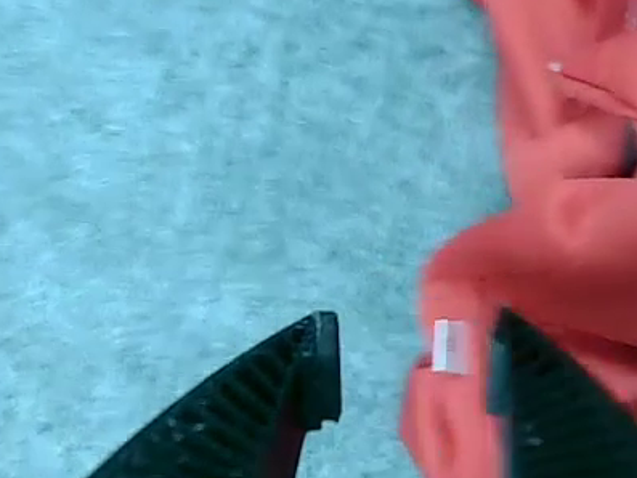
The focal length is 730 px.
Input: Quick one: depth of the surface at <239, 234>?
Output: About 23.7 cm
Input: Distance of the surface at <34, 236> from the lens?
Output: About 24.4 cm
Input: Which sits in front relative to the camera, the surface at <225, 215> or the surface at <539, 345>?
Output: The surface at <539, 345>
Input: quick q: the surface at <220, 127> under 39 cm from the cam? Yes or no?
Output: Yes
